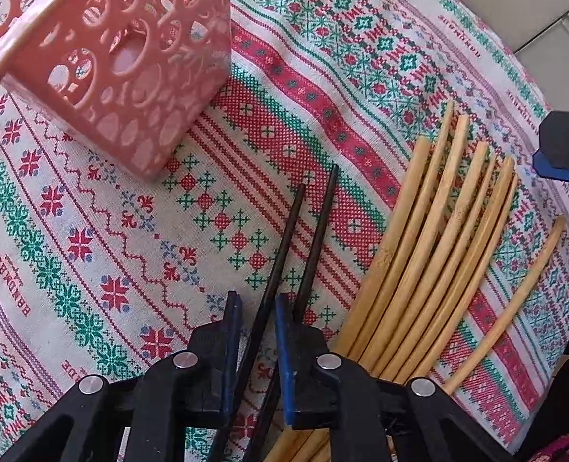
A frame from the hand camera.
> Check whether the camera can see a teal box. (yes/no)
no
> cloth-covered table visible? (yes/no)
yes
